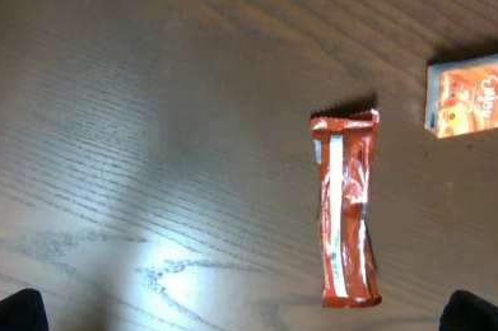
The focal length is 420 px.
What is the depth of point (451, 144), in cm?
34.5
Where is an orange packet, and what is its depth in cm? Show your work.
Pixel: (482, 88)
Opposite edges: (475, 60), (487, 129)
Size in the image = √((487 − 475)² + (129 − 60)²) = 70 px
True size ≈ 5.2 cm
Distance = focal length × true size / size in the image = 420 × 5.2 / 70 = 31.2 cm
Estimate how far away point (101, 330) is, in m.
0.373
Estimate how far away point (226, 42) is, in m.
0.298
